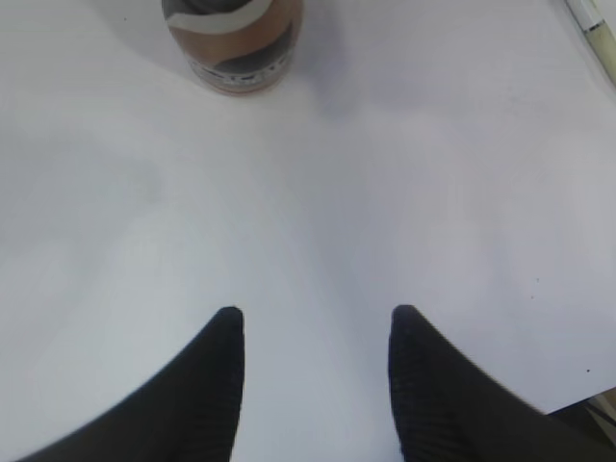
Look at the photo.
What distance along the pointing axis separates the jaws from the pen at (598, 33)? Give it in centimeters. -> 20.5 centimeters
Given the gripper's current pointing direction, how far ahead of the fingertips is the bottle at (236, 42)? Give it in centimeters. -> 9.3 centimeters
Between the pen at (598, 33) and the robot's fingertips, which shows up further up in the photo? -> The pen at (598, 33)
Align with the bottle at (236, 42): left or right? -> Left
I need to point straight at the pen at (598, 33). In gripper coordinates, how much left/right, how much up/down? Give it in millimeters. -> Right by 169 millimeters, then up by 72 millimeters
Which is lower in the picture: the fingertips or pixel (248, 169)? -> The fingertips
